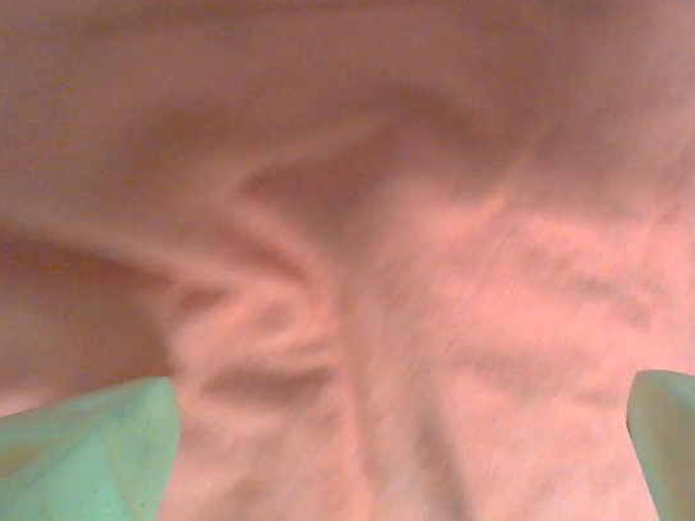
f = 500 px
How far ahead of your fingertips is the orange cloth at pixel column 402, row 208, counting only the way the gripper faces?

~29 millimetres

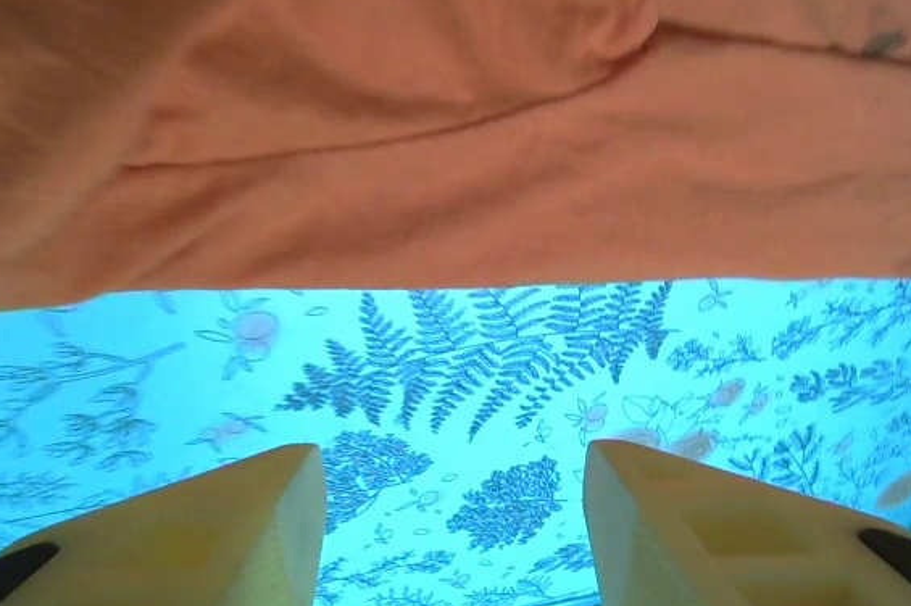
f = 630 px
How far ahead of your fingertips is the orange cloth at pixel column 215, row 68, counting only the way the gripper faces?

~89 millimetres

